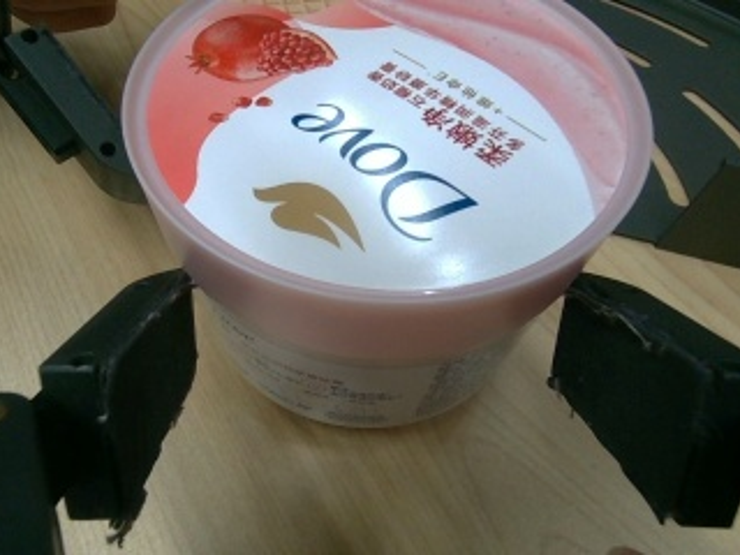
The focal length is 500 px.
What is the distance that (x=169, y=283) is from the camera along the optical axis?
0.256 feet

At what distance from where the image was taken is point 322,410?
0.307ft

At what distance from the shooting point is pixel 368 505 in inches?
5.16

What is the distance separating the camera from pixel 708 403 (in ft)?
0.216

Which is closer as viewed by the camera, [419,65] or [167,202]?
[167,202]

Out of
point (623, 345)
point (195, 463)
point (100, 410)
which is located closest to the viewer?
point (100, 410)

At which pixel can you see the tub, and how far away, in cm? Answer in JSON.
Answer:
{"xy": [380, 163], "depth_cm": 7.3}

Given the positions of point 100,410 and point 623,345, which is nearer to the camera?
point 100,410

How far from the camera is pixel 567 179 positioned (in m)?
0.074

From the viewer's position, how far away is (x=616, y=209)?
7.2 cm

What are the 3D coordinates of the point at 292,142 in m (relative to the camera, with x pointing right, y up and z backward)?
(-0.012, 0.020, -0.075)

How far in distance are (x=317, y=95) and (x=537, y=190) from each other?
1.48 inches

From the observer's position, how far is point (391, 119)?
0.079 metres

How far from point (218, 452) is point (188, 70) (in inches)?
3.90

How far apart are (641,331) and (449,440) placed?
80 mm

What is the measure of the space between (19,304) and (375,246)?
0.147 meters

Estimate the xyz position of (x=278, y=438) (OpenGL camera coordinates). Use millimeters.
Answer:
(-26, -45, -139)

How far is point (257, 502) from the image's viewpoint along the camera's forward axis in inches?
5.06
